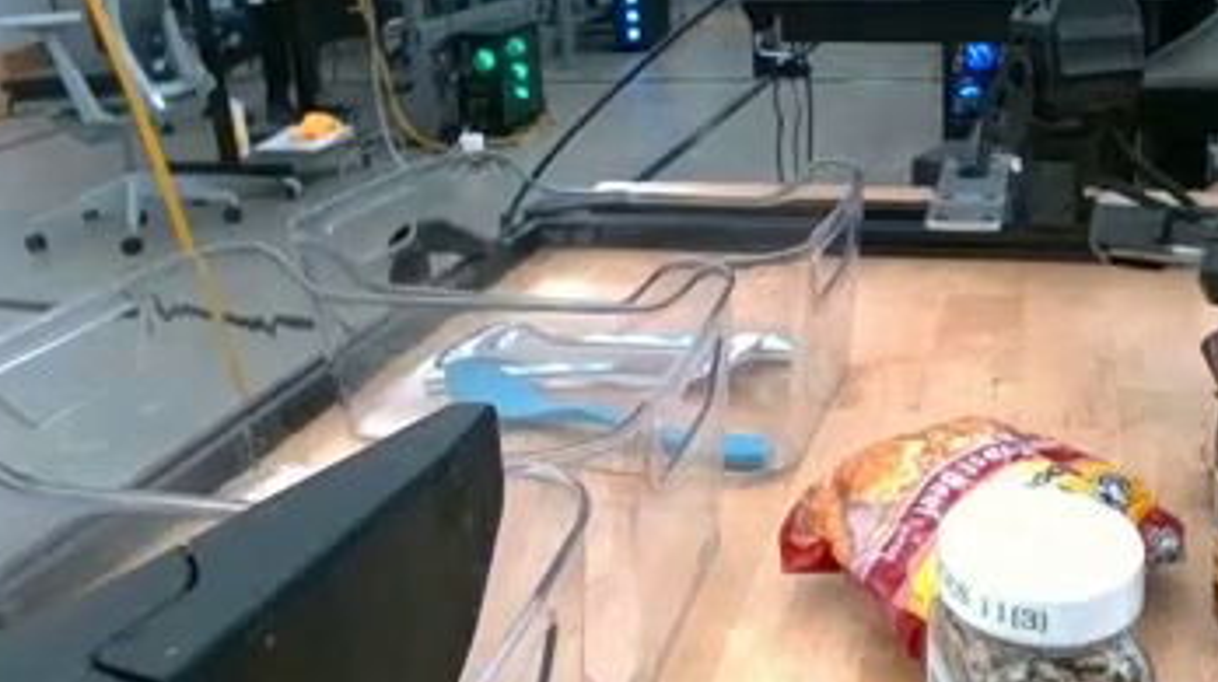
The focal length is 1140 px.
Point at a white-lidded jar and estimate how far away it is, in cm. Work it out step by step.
Pixel: (1044, 680)
Edge pixels: (929, 668), (1149, 668)
Apparent size = 1149 − 929 = 220 px
Physical size ≈ 4.8 cm
Distance from the camera = focal length × physical size ÷ apparent size = 1140 × 4.8 ÷ 220 = 24.9 cm
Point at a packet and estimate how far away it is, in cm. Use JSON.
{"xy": [866, 515], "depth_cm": 40.7}
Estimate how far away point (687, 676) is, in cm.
37.9
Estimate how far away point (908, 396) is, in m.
0.570
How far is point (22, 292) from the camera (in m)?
3.225
